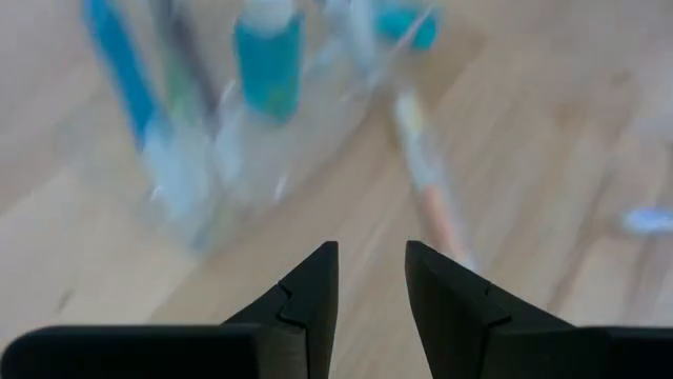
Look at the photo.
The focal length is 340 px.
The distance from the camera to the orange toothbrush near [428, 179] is twenty-three centimetres.
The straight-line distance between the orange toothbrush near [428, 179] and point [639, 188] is eighteen centimetres.
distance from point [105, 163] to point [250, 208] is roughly eight centimetres
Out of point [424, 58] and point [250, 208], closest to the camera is point [250, 208].
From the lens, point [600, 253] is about twenty-four centimetres away.
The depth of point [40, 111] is nineteen centimetres.
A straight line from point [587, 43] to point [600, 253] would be nineteen centimetres long.
